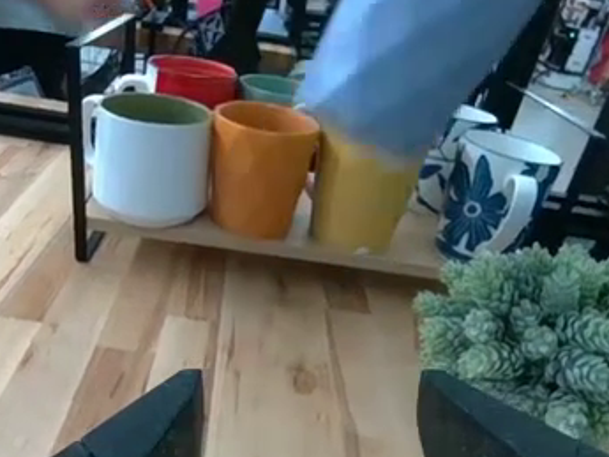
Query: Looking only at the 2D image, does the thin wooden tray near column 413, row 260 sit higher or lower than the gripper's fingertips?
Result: The thin wooden tray near column 413, row 260 is higher in the 2D image.
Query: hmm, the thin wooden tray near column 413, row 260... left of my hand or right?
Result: Right, I think.
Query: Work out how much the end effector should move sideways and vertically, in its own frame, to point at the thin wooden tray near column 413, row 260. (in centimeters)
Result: It's 12.2 centimeters to the right and 8.9 centimeters down in the gripper's frame.
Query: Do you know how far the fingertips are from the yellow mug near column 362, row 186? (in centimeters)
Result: 38.5 centimeters from the fingertips.
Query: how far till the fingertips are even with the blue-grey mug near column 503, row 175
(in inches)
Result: It's 14.6 inches.
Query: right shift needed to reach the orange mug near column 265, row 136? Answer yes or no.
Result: no
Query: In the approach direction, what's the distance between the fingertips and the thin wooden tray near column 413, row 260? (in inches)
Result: Approximately 15.8 inches.
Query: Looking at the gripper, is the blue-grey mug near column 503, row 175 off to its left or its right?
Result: For the blue-grey mug near column 503, row 175, it's right.
